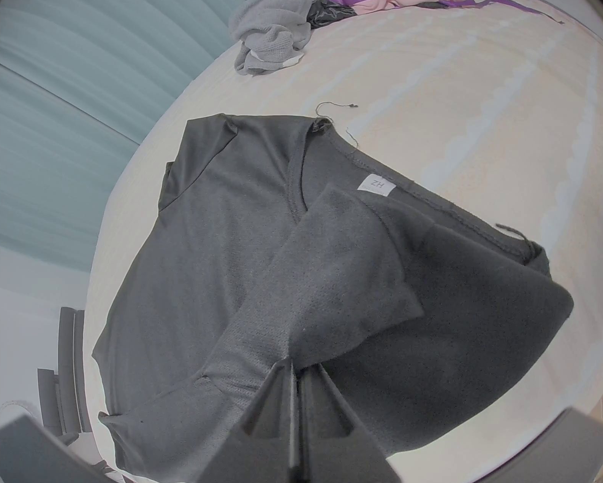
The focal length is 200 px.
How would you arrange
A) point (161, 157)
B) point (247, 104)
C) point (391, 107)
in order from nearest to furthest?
point (391, 107)
point (247, 104)
point (161, 157)

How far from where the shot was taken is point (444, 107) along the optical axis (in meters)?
0.120

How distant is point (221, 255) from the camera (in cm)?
16.4

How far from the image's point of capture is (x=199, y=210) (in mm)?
207

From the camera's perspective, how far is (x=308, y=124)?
0.158 m

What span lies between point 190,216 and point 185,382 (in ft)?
0.580

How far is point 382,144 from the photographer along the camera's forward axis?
13.4 cm

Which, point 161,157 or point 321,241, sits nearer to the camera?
point 321,241

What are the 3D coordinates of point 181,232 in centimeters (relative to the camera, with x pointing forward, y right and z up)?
(21.2, -14.3, 1.3)

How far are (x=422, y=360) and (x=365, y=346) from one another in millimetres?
30

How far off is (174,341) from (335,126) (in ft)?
0.823

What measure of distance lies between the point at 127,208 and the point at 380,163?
2.097 feet

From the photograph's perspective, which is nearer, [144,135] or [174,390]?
[174,390]

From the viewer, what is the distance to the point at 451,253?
8.6cm

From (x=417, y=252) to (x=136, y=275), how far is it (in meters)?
0.359

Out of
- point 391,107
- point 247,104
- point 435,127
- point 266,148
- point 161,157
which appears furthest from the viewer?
point 161,157

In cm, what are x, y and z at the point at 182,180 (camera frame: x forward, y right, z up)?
(24.4, -16.5, 8.8)

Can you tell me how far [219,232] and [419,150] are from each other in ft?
0.581

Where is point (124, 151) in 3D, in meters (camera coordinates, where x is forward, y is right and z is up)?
(1.051, -1.265, 0.690)

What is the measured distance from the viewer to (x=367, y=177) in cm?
12.8

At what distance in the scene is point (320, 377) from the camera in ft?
0.225

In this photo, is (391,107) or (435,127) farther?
(391,107)

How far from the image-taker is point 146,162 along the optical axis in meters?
0.507
